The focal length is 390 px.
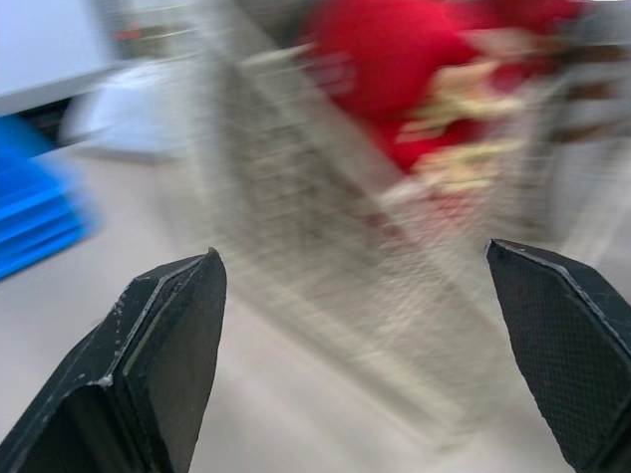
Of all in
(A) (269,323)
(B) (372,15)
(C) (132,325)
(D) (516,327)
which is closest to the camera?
(C) (132,325)

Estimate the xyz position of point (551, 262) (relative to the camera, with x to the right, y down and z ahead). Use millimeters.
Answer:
(46, 5, 76)

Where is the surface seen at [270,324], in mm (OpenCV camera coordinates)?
(-32, 63, 285)

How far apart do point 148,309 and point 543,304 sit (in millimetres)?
73

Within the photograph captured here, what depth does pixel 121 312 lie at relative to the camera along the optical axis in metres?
0.065

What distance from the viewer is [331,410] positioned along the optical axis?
238 mm

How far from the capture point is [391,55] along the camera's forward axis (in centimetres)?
12.6

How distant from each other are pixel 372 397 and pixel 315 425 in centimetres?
3.9

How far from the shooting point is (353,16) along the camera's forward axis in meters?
0.126

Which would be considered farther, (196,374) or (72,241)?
(72,241)

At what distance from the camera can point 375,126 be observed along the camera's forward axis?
0.471 feet

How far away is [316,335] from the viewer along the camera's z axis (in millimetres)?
277

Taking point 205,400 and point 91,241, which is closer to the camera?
point 205,400

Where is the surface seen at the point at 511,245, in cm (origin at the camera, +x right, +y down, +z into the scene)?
(4.7, 0.2, 9.4)

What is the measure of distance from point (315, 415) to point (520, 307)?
0.595ft

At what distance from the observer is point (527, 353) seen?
83 mm

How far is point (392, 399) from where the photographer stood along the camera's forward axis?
0.793 feet

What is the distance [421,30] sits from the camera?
120 mm

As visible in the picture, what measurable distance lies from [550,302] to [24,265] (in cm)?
39.8

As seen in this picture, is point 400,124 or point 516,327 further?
point 400,124

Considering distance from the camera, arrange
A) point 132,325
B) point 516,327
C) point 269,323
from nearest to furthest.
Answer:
1. point 132,325
2. point 516,327
3. point 269,323

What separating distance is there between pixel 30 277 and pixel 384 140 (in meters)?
0.337

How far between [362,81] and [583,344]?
103mm
